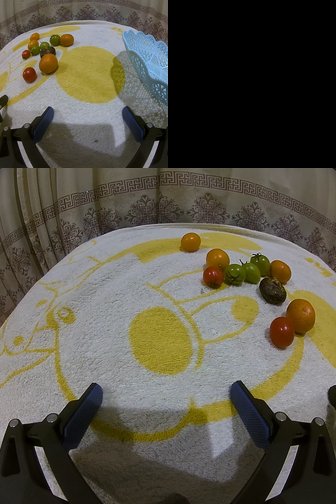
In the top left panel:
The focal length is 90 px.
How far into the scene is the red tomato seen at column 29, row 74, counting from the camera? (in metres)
It's about 0.137m away.

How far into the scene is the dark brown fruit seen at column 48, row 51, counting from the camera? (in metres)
It's about 0.176m away.

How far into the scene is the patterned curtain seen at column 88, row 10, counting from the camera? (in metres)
It's about 0.363m away.

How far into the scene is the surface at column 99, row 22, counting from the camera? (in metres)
It's about 0.340m away.

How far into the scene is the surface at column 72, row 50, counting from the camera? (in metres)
It's about 0.206m away.

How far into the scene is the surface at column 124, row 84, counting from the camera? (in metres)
It's about 0.134m away.

